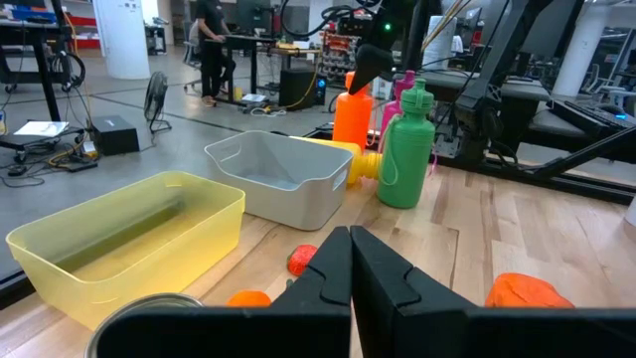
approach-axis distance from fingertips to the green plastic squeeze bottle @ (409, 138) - 36.6 centimetres
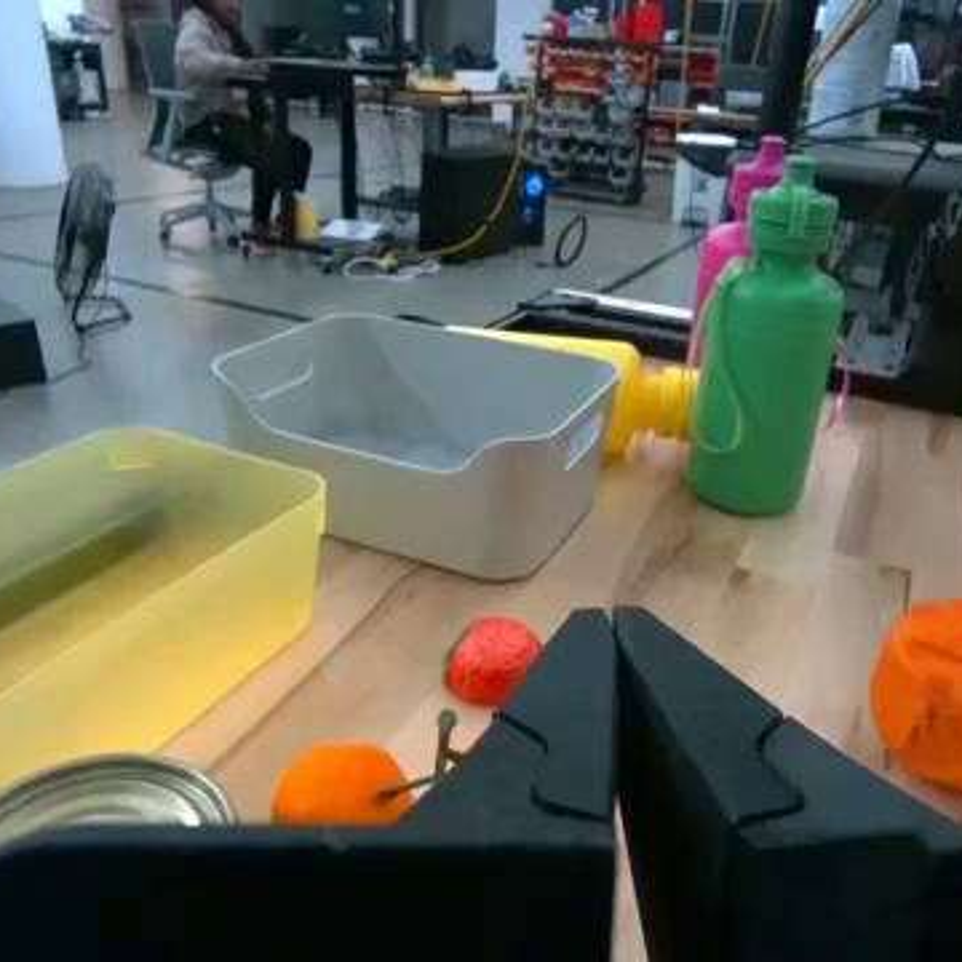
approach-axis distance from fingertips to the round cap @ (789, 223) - 36.8 centimetres
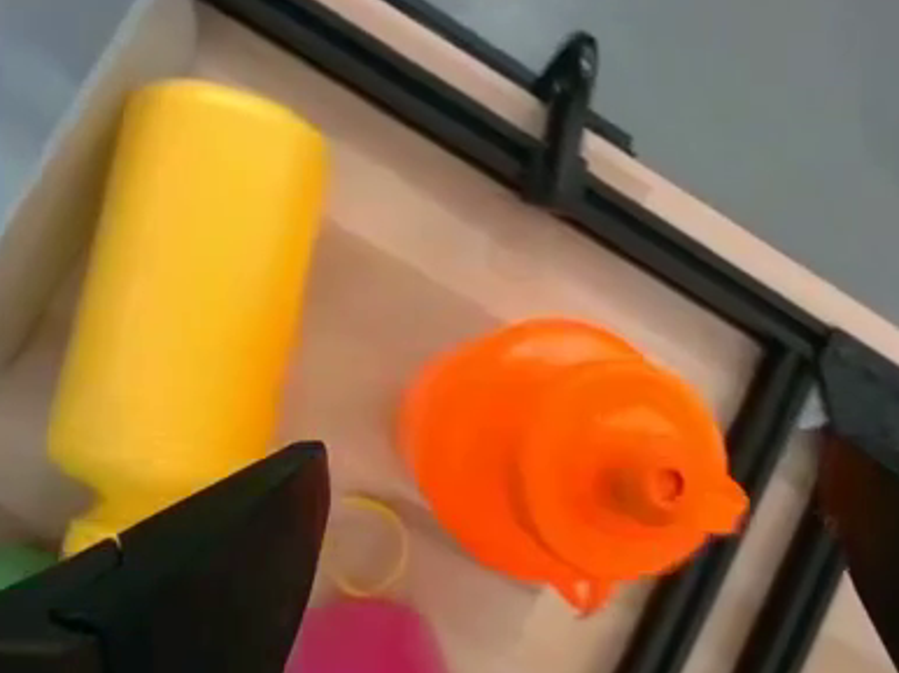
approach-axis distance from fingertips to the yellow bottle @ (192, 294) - 14.0 centimetres
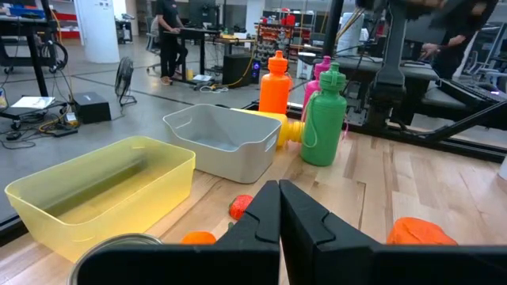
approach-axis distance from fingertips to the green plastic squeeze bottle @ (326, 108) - 36.5 centimetres
